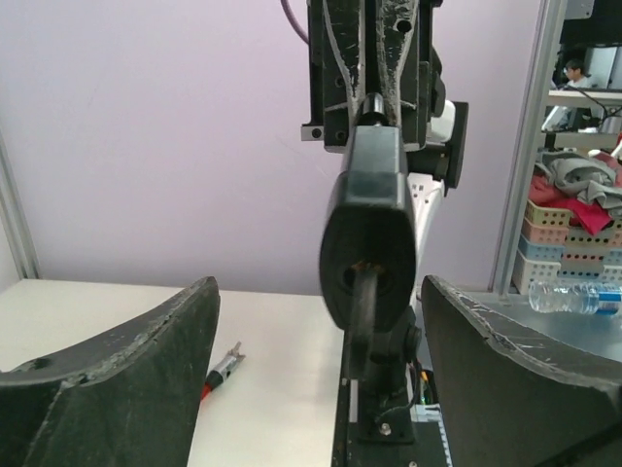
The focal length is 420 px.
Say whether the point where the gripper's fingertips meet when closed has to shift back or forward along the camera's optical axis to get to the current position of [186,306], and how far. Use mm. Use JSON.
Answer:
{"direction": "back", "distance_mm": 36}

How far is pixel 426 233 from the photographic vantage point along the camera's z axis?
1.880 ft

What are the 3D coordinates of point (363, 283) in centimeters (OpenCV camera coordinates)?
(1.5, 1.4, 12.0)

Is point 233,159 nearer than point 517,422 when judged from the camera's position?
No

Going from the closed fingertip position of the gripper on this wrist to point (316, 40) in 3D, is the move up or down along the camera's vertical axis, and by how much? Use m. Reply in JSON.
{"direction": "up", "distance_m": 0.128}

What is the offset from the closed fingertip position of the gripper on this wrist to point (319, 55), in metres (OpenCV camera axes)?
(0.001, -0.118, 0.087)

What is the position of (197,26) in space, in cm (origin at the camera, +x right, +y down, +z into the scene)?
(-19.7, -36.1, 73.6)

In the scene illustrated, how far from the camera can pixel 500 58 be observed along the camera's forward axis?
69.4cm

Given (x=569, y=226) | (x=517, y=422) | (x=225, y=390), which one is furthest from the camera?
(x=569, y=226)

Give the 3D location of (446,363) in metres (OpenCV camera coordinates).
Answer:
(0.039, 0.037, 0.117)

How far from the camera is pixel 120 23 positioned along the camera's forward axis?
74.8 centimetres

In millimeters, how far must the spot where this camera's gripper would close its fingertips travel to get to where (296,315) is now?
647

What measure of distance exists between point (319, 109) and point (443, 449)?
0.452 metres

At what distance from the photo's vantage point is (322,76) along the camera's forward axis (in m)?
0.239

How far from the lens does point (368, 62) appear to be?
0.669 ft

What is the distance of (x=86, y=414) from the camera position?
6.7 centimetres

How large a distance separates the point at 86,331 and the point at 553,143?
38.13 inches

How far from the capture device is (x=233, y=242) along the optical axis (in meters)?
0.889

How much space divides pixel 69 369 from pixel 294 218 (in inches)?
30.90

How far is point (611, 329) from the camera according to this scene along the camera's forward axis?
72.7 centimetres

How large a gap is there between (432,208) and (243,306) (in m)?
0.419

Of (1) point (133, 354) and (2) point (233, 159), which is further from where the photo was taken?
(2) point (233, 159)

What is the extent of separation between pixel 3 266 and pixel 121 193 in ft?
0.980

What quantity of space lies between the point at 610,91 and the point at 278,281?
77.4cm

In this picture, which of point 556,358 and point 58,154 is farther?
point 58,154

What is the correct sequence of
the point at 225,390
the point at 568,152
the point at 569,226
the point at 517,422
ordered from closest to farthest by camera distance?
the point at 517,422
the point at 225,390
the point at 569,226
the point at 568,152

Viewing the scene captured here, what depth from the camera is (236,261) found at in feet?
2.965
